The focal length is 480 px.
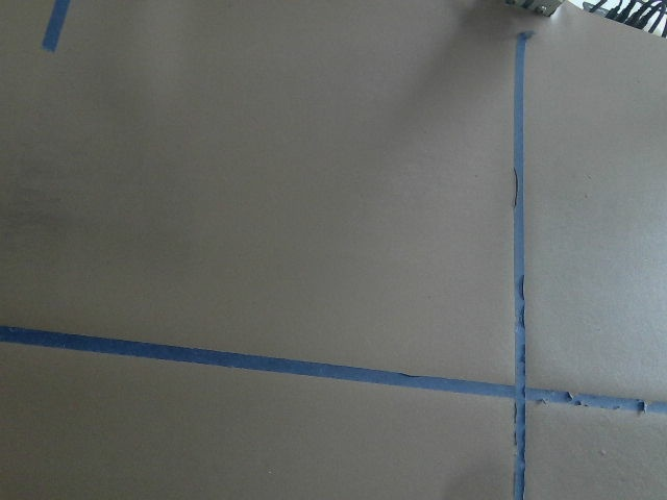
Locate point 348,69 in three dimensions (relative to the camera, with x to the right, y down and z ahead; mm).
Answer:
(13, -160, 422)

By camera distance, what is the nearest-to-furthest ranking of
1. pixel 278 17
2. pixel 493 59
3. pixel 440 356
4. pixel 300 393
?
1. pixel 300 393
2. pixel 440 356
3. pixel 278 17
4. pixel 493 59

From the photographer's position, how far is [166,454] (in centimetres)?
31.9

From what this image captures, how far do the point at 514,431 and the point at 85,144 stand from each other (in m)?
0.394

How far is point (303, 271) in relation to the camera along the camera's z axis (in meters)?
0.371

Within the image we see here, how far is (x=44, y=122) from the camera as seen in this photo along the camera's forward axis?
345 millimetres

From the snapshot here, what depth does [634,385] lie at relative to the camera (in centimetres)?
42.7

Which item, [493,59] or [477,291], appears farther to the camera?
[493,59]

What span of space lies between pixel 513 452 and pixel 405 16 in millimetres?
392

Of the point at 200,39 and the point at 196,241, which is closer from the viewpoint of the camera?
the point at 196,241

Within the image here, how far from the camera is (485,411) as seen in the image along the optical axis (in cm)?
38.4

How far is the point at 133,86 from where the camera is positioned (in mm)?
368

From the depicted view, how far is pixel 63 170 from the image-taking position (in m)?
0.341

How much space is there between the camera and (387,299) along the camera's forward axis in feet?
1.259

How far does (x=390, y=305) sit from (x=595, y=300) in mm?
198

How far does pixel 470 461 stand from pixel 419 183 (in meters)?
0.226

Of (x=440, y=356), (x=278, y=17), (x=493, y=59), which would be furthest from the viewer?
(x=493, y=59)

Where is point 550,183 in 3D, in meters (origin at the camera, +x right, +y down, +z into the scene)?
(0.202, -0.064, 0.452)

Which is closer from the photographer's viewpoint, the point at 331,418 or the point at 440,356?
the point at 331,418

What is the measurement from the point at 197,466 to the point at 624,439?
1.153 ft

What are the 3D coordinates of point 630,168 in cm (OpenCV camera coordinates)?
(29.5, -8.5, 48.3)

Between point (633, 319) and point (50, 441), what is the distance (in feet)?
1.562

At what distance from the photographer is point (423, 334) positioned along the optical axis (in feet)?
1.264
